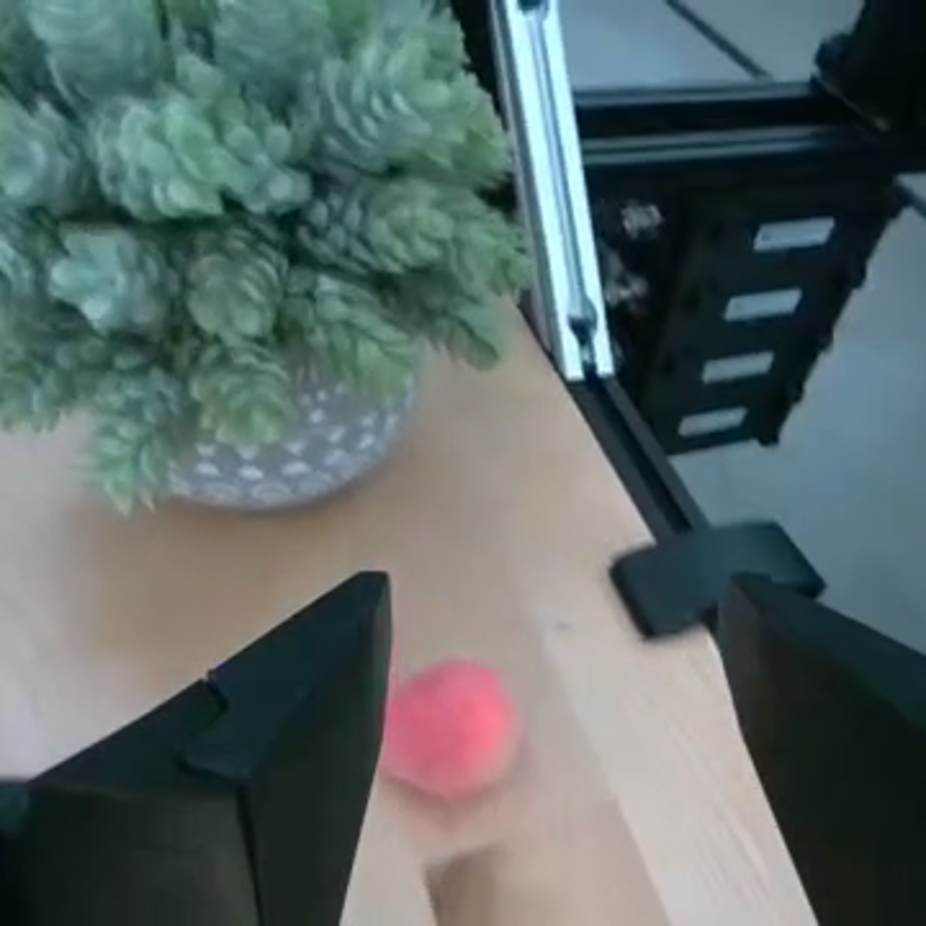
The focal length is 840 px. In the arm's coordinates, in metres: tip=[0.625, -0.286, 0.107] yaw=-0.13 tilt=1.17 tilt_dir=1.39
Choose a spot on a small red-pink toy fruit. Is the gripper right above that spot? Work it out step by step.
Small red-pink toy fruit: pixel (448, 726)
Going straight down, the gripper lands at: (493, 888)
Error right in the picture: about -0.011 m
Error up in the picture: about 0.025 m
Picture right, in the arm's axes = (cos(yaw), sin(yaw)) = (cos(-0.13), sin(-0.13)) = (0.992, -0.130)
Picture up, in the arm's axes = (-sin(yaw), cos(yaw)) = (0.130, 0.992)
Move = error right * picture right + error up * picture up = -0.011 * (0.992, -0.130) + 0.025 * (0.130, 0.992) = (-0.008, 0.026) m
New position = tip + move = (0.625, -0.286) + (-0.008, 0.026) = (0.617, -0.260) m
Distance to move = sqrt((-0.008)^2 + 0.026^2) = 0.027 m
Lined up (within 0.02 m)? 0.027 >= 0.02, so no
